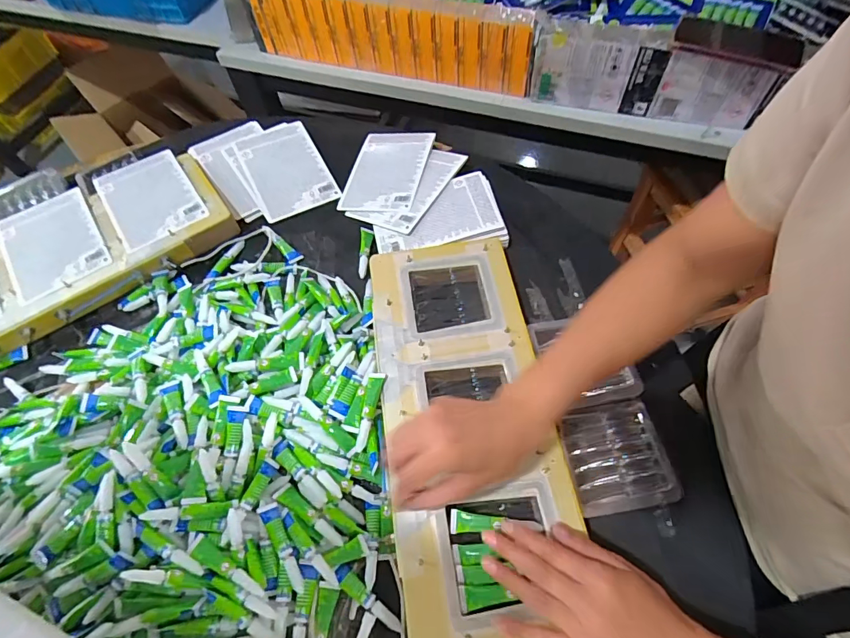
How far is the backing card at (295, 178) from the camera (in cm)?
68.6
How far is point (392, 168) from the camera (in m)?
0.673
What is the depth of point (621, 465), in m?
0.448
